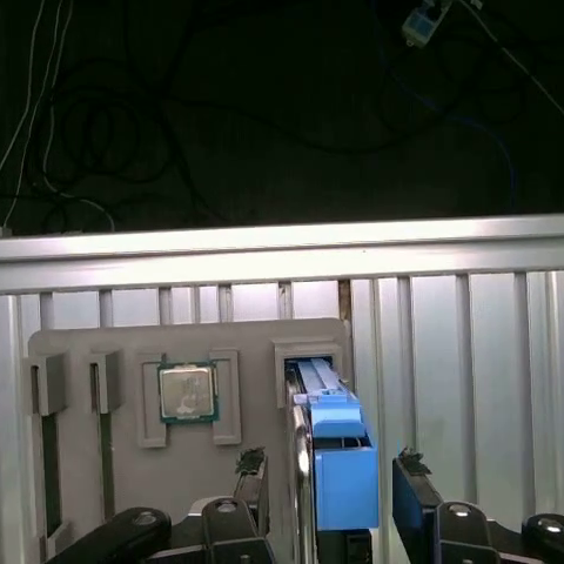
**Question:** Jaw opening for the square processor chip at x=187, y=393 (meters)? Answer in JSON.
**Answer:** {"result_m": 0.036}

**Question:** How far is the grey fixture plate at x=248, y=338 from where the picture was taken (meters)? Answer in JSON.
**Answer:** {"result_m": 0.303}

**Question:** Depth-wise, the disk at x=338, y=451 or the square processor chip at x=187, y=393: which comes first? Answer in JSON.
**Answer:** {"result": "disk"}

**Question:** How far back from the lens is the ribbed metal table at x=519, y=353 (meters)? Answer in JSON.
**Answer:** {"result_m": 0.314}

